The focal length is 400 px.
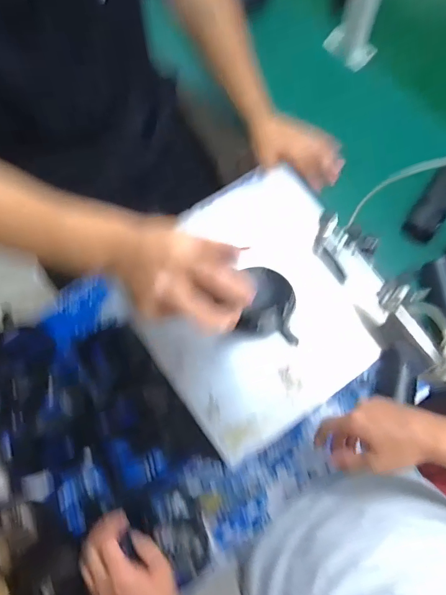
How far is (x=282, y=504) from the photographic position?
1.924 ft

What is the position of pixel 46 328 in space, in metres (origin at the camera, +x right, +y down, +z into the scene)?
(-0.291, 0.056, 0.695)

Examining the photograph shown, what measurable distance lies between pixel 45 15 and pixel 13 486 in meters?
0.642

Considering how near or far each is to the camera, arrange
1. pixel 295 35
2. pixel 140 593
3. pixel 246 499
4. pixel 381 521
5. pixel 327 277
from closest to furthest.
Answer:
pixel 381 521
pixel 140 593
pixel 327 277
pixel 246 499
pixel 295 35

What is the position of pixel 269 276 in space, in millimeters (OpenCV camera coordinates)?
(63, -24, 515)

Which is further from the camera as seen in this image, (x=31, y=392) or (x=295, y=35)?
(x=295, y=35)

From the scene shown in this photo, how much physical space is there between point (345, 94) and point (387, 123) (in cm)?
12.1

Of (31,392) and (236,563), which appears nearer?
(236,563)

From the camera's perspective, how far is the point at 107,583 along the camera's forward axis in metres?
0.430

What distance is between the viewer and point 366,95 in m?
0.759

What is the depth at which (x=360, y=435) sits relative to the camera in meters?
0.405

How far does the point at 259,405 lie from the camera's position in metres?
0.487

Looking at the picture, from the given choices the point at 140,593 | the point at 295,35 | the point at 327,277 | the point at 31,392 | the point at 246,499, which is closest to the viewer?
the point at 140,593

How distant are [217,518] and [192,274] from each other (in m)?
0.432

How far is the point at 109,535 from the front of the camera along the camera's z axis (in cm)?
46.2

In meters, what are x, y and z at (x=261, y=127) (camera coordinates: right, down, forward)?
(0.072, -0.297, 0.711)

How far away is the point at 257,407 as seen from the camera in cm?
48.6

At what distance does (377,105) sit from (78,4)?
1.687 feet

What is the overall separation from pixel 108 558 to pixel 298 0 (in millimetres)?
1113

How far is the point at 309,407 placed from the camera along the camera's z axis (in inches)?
18.93

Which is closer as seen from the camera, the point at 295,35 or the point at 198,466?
the point at 198,466

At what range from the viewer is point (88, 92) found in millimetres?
605

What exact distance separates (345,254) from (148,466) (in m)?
0.433
